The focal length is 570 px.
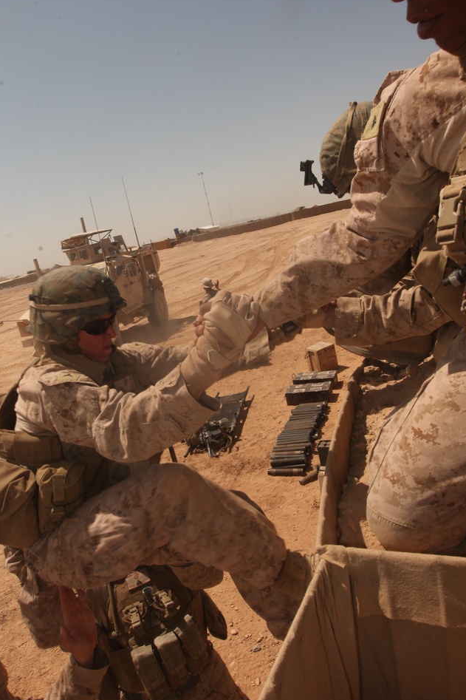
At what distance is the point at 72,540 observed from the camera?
2.48m

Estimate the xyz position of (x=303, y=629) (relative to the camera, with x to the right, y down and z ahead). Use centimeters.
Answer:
(20, 80, 171)

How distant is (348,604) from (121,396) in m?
1.25

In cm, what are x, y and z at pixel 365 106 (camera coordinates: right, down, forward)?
(105, -193, 446)

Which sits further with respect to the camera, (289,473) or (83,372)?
(289,473)

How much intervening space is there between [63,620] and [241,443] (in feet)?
12.5

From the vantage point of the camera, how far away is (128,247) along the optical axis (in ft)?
50.5

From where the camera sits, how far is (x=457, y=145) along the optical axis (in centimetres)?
212

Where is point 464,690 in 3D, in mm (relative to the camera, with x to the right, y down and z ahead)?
(742, 1090, 1946)

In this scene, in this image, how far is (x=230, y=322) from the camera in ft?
8.41

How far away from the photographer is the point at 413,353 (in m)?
4.97

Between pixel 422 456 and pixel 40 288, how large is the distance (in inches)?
76.3

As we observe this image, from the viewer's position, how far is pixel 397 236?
8.14 feet

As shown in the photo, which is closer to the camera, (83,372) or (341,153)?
(83,372)

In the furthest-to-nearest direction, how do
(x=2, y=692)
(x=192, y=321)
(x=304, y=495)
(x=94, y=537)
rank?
(x=192, y=321), (x=304, y=495), (x=2, y=692), (x=94, y=537)

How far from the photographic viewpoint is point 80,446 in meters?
2.77

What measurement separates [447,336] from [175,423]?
1790 millimetres

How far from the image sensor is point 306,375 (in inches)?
288

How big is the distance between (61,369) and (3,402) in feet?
1.36

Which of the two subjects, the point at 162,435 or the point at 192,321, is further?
the point at 192,321

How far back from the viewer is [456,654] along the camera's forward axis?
6.25ft

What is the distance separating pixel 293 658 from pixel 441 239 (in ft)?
4.44

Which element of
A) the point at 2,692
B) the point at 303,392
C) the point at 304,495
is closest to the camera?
the point at 2,692
